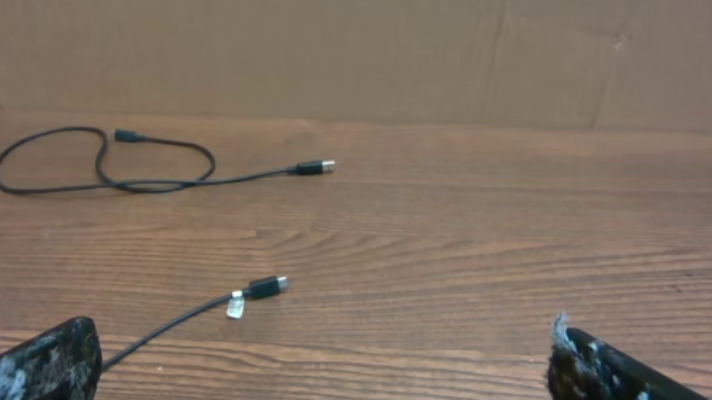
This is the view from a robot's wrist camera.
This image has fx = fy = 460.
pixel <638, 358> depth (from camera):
31 cm
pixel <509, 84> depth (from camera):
59 cm
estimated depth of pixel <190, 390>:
27 cm
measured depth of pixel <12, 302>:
32 cm
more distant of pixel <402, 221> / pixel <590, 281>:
Pixel <402, 221>
